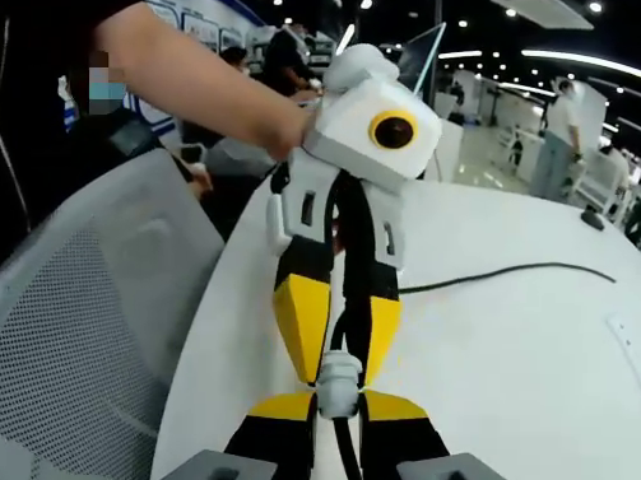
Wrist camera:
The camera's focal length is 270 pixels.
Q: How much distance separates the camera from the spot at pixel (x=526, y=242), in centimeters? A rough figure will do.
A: about 39 cm
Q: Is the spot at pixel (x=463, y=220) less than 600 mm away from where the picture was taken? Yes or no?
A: yes
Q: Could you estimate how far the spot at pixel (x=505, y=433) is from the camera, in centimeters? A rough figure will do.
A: about 14 cm
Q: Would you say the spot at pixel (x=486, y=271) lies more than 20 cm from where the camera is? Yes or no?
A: yes
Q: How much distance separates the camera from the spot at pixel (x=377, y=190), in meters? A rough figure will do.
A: about 0.18 m
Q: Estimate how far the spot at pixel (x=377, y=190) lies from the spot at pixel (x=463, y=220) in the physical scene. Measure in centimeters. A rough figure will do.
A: about 34 cm
